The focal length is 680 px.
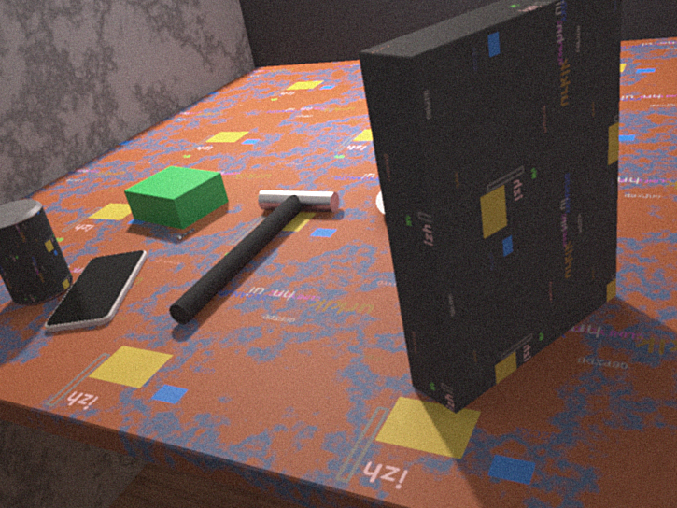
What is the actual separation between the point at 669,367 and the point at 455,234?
8.36 inches

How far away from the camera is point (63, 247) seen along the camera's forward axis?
37.18 inches

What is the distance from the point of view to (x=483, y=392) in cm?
53.6

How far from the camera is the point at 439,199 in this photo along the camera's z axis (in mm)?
442

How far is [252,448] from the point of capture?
0.529 meters

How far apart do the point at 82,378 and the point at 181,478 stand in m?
0.858

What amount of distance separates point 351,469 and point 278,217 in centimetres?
41.9

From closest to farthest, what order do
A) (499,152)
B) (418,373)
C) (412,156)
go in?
1. (412,156)
2. (499,152)
3. (418,373)

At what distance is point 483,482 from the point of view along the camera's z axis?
0.461 meters

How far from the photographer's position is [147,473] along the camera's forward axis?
4.799 feet

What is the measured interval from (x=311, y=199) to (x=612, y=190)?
1.350 ft

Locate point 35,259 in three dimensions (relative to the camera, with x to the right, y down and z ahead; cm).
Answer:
(-35.0, 0.6, 78.3)

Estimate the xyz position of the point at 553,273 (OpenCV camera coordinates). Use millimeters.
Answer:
(172, 15, 547)

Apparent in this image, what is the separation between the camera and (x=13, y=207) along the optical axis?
793 mm

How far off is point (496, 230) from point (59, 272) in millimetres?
553

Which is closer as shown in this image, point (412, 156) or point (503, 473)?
point (412, 156)

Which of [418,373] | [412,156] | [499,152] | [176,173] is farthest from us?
[176,173]

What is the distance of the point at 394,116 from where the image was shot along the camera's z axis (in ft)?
1.406

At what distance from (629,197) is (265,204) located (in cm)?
45.0

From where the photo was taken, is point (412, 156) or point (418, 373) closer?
point (412, 156)

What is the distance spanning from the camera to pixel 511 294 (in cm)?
52.0

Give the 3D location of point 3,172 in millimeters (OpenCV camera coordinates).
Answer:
(-561, -137, 1133)

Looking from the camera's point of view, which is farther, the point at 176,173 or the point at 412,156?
the point at 176,173
